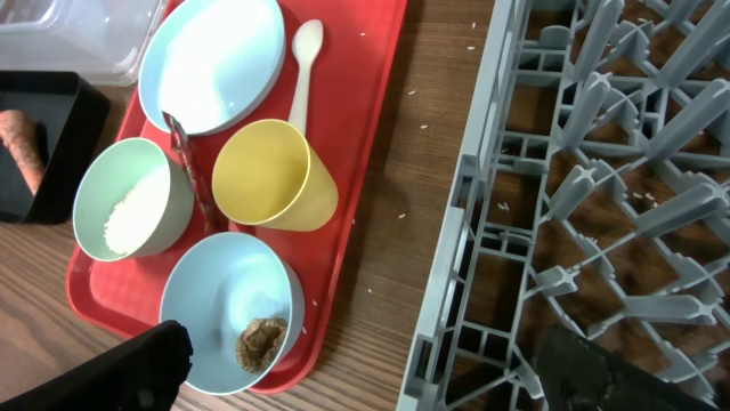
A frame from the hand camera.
Is the spot at (577, 231) further away from the camera than the spot at (302, 339)?
A. No B. Yes
A
Distance of the spot at (350, 54) from the lens?
A. 35.6 centimetres B. 74.0 centimetres
A
How far does the spot at (481, 347) lie from the point of view of this shot?
A. 9.4 centimetres B. 24.7 centimetres C. 15.2 centimetres
B
The spot at (34, 277) and the spot at (316, 232): which is further from the camera?
A. the spot at (34, 277) B. the spot at (316, 232)
A
The spot at (316, 232) is how far from the spot at (338, 336)?
A. 6.0 centimetres B. 8.7 centimetres
B
How far is the spot at (338, 336) from where the picture was taken?
A. 29.4 centimetres B. 14.6 centimetres
A
